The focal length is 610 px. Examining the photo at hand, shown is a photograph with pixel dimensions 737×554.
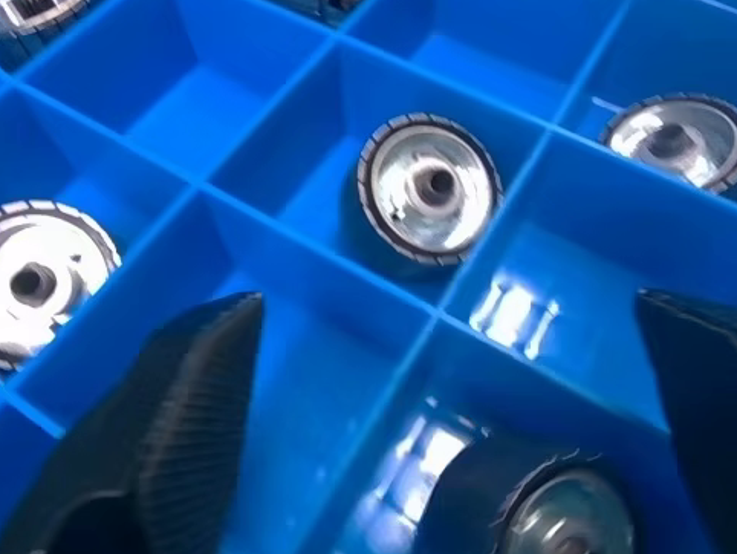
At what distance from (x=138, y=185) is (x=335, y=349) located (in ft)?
0.20

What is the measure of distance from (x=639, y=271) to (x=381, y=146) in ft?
0.23

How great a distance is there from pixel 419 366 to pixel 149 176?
74mm

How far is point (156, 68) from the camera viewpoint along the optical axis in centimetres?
17.1

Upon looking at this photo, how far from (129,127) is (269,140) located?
0.178ft

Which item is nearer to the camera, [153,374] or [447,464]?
[153,374]

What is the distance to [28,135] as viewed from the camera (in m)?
0.15

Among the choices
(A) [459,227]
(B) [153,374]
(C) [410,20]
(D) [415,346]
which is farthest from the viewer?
(C) [410,20]

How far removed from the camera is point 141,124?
0.565ft

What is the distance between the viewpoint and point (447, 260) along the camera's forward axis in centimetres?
13.3

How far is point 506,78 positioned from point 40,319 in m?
0.14

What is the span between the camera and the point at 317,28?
14.5cm

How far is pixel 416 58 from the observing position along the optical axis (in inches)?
6.99

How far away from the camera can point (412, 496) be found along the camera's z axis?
0.394 ft

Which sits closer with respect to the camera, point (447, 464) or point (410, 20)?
point (447, 464)

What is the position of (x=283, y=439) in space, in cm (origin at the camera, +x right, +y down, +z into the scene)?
(-1.8, 3.4, 12.7)

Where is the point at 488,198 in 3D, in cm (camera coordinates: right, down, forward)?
(2.8, -1.8, 13.7)

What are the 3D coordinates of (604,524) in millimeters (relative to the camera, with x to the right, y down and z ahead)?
(39, 41, 98)

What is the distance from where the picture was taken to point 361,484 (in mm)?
116

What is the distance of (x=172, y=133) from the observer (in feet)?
0.55

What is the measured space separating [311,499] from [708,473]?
0.07 m

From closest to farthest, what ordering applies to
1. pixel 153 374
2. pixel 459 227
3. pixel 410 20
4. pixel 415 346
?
pixel 153 374
pixel 415 346
pixel 459 227
pixel 410 20

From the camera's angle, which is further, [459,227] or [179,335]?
[459,227]
